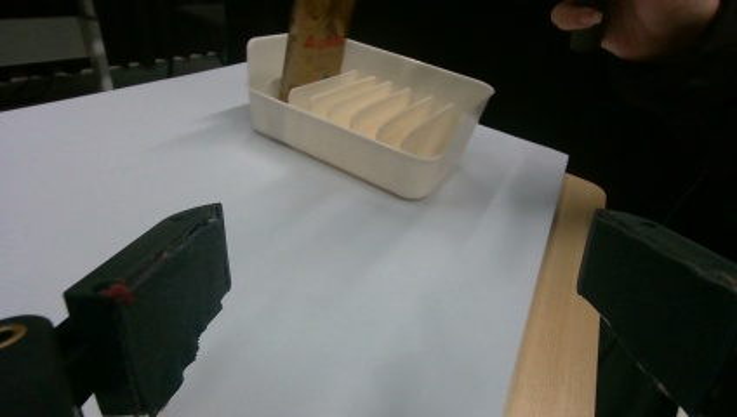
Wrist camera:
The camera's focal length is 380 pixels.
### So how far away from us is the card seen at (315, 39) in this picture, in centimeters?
It's roughly 37.9 centimeters from the lens.

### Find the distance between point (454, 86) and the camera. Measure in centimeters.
I'd estimate 41.1 centimeters.

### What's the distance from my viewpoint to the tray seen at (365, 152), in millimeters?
It's roughly 346 millimeters from the lens.

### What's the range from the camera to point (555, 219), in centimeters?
About 41.5 centimeters.

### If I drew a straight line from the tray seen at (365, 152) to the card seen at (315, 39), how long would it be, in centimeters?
About 13.4 centimeters, straight-line.

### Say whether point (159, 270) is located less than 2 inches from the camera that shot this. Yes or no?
No.

